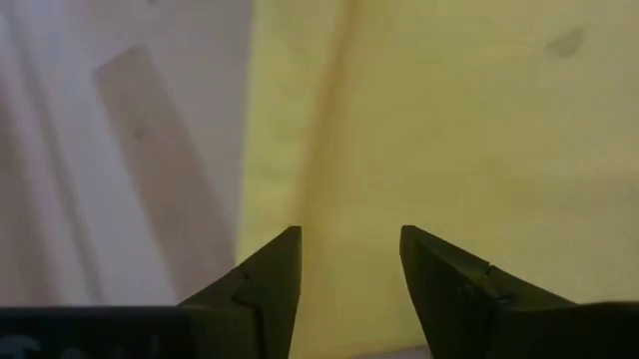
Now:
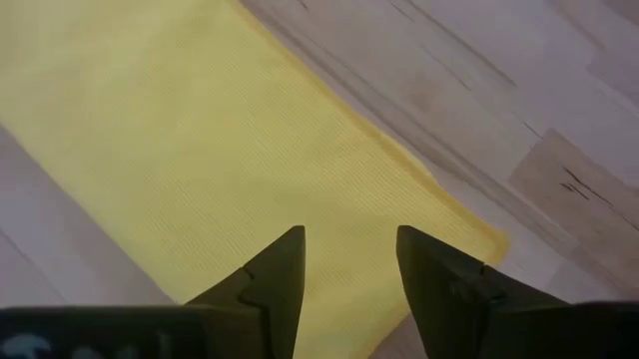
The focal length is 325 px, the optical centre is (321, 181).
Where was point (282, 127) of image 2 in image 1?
out of view
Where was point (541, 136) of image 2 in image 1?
out of view
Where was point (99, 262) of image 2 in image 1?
[412, 75]
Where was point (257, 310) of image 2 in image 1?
on the gripper
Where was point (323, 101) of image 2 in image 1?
out of view
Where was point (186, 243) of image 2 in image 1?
[523, 74]
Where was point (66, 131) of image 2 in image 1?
out of view
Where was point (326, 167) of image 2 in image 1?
out of view
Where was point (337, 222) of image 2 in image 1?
out of view
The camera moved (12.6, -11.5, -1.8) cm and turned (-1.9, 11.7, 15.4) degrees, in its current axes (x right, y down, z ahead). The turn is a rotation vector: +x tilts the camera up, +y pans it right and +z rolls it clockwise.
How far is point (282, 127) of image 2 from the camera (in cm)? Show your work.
In image 1: out of view, so can't triangulate
Estimated depth ≈ 19.8 cm
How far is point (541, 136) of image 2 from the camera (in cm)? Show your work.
In image 1: out of view, so can't triangulate
Estimated depth ≈ 19.1 cm
